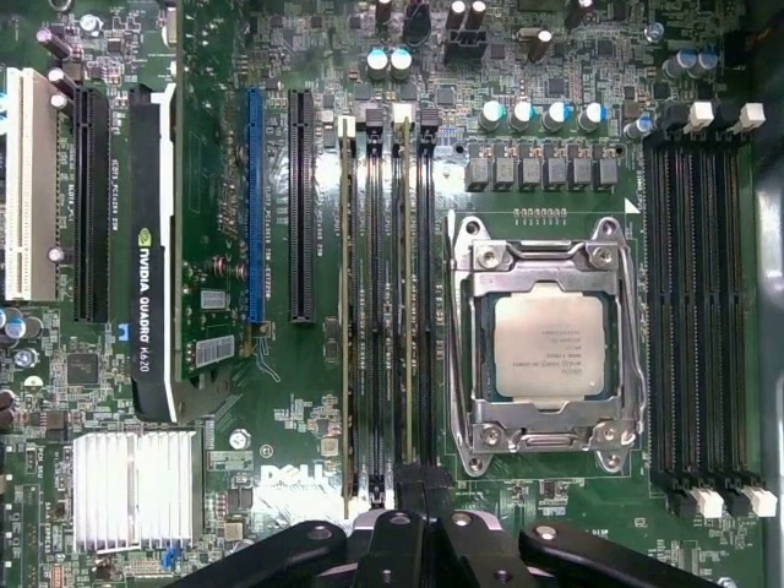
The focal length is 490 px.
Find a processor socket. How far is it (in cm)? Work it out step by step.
Pixel: (548, 347)
Endpoints: (446, 344), (637, 339)
Size in the image = sqrt((637 - 446)^2 + (344 - 339)^2) = 191 px
Real size: about 7.6 cm
Distance from the camera = focal length * real size / size in the image = 490 * 7.6 / 191 = 19.5 cm
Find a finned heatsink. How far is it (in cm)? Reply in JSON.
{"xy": [131, 488], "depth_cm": 17.9}
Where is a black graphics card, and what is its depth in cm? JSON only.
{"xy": [153, 245], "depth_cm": 12.2}
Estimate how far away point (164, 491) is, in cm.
18.1
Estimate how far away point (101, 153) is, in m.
0.189
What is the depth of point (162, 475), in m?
0.181
